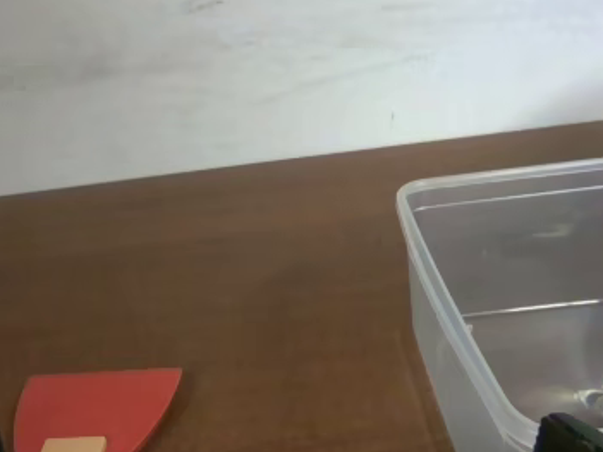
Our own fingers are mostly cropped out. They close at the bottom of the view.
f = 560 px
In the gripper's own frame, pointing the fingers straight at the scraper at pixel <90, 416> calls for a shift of 0.102 metres to the left and 0.148 metres down.
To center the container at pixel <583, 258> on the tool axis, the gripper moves 0.193 metres to the right and 0.085 metres down.
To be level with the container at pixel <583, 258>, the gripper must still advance 0.238 metres.
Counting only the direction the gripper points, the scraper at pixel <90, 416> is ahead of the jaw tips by 0.166 metres.
